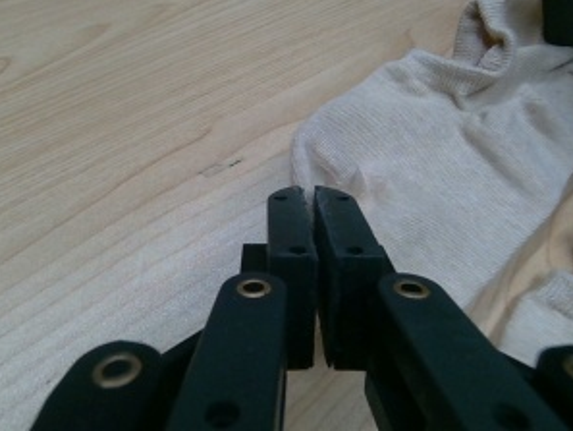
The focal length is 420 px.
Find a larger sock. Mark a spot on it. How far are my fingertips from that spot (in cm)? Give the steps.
Where the fingertips would meet: pixel (302, 227), depth ≈ 11.4 cm
Larger sock: pixel (454, 140), depth ≈ 16.3 cm
Ahead = object depth - fingertip depth = 16.3 - 11.4 = 4.9 cm
Right of the fingertips ≈ 6.4 cm
Down from the fingertips ≈ -3.1 cm
Straight-line distance = √(ahead² + right² + down²) = √(4.9² + 6.4² + (-3.1)²) = 8.6 cm
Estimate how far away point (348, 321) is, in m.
0.078
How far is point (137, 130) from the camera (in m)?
0.177
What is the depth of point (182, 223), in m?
0.152
